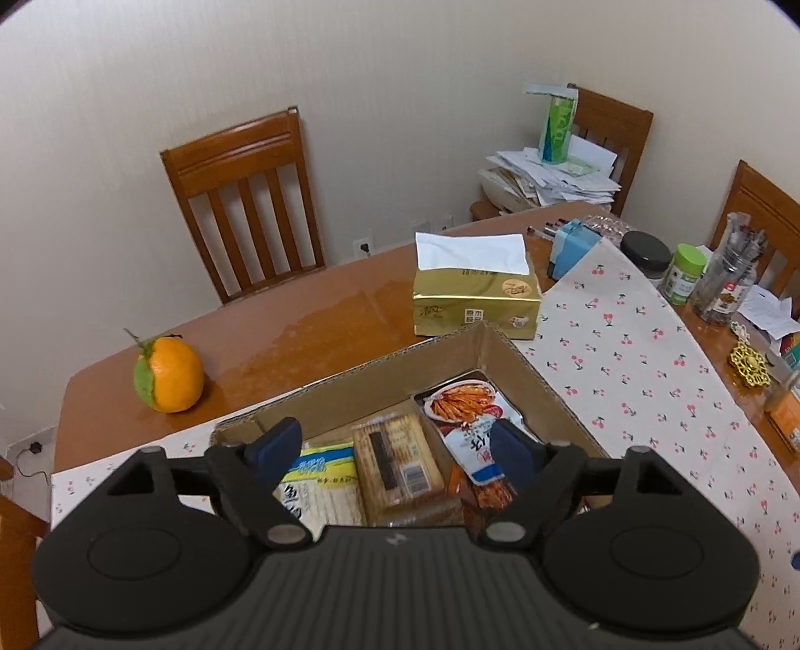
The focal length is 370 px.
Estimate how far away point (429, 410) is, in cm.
31.8
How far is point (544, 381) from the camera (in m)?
0.267
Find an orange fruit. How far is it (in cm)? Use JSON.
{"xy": [168, 371], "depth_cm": 31.9}
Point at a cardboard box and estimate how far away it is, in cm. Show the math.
Location: (451, 299)
Edges: (412, 296), (541, 296)
Apparent size = 541 - 412 = 129 px
True size: about 12.9 cm
Depth = focal length * true size / apparent size = 370 * 12.9 / 129 = 37.0 cm
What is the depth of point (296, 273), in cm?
109.8
